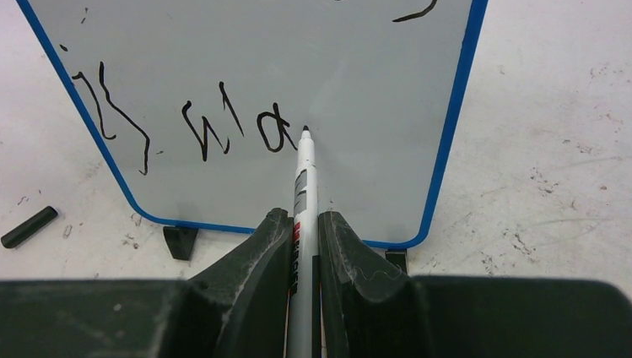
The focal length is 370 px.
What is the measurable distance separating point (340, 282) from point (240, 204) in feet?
0.60

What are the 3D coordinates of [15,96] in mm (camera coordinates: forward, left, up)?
(384, 323, 88)

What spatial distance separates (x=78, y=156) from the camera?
33.6cm

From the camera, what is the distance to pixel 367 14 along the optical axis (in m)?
0.15

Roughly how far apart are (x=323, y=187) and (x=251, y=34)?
9.8cm

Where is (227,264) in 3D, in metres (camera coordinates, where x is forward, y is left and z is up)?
(0.086, 0.021, -0.020)

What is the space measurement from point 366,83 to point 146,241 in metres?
0.22

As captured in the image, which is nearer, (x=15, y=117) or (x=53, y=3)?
(x=53, y=3)

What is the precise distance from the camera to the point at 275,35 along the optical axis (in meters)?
0.16

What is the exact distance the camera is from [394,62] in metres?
0.16

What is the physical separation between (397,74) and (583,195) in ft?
0.68

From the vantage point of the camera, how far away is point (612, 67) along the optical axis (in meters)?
0.33

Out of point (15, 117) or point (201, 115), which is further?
point (15, 117)

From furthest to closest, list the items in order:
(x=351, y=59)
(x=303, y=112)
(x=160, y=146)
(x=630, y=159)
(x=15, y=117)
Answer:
(x=15, y=117)
(x=630, y=159)
(x=160, y=146)
(x=303, y=112)
(x=351, y=59)

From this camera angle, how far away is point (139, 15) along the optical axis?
0.545 ft

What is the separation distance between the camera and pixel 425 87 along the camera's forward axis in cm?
16.7

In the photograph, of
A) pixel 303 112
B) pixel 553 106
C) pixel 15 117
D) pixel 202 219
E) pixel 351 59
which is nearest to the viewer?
pixel 351 59

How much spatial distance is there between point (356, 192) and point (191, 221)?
0.13 meters

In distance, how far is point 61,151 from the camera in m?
0.34

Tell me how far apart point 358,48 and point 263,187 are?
10.9 centimetres

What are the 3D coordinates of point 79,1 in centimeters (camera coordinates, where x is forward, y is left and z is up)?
(16.5, 11.0, 8.2)

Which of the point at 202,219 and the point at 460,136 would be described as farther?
the point at 460,136

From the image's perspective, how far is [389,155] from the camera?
19.8cm
